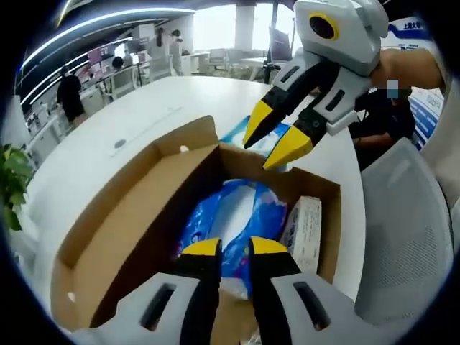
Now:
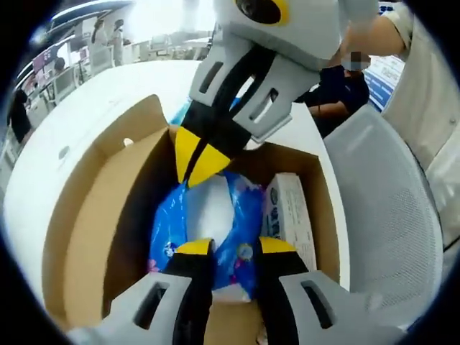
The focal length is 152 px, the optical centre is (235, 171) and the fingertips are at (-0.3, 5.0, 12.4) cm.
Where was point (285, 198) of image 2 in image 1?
[303, 217]
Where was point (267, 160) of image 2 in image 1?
[295, 182]
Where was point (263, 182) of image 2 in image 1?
[289, 202]
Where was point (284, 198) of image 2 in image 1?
[302, 217]
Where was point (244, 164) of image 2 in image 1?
[276, 183]
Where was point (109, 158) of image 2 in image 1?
[164, 158]
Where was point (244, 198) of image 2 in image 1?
[266, 208]
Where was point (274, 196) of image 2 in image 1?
[296, 215]
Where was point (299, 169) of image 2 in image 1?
[322, 195]
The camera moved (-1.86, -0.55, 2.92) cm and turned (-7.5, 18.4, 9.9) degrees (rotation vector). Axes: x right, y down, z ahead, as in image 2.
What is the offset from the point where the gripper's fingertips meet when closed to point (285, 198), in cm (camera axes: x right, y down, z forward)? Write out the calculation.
In image 1: (303, 217)
Lens distortion: too large to triangulate
Depth by eye ≈ 13.2 cm
Right of the camera ≈ 4.6 cm
Down from the camera ≈ 2.4 cm
Offset = (right, down, depth) - fingertips = (4.6, 2.4, 13.2) - (-0.3, 5.0, 12.4) = (4.9, -2.6, 0.8) cm
Between the fingers? no
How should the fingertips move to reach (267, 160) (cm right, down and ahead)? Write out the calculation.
In image 1: (295, 182)
Lens distortion: too large to triangulate
Depth by eye ≈ 14.7 cm
Right of the camera = (x - centre x) × depth / focal length = (267 - 235) × 14.7 / 152 = 3.1 cm
Down from the camera = (y - centre y) × depth / focal length = (160 - 171) × 14.7 / 152 = -1.1 cm
Offset = (right, down, depth) - fingertips = (3.1, -1.1, 14.7) - (-0.3, 5.0, 12.4) = (3.4, -6.1, 2.3) cm
Between the fingers? no
